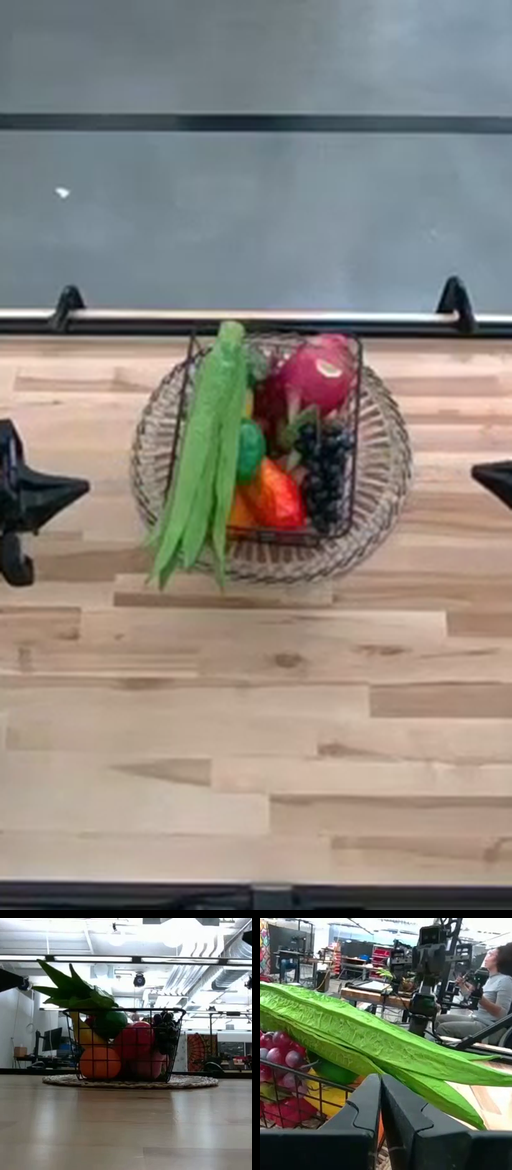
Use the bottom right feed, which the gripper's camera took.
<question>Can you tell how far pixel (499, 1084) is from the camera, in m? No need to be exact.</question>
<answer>0.19</answer>
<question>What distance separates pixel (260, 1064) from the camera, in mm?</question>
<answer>236</answer>
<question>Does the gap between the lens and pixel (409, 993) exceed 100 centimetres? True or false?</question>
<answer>True.</answer>
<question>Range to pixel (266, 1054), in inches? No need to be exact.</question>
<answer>9</answer>
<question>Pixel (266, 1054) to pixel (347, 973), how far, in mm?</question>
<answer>5643</answer>
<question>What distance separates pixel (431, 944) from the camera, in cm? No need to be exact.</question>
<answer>56</answer>
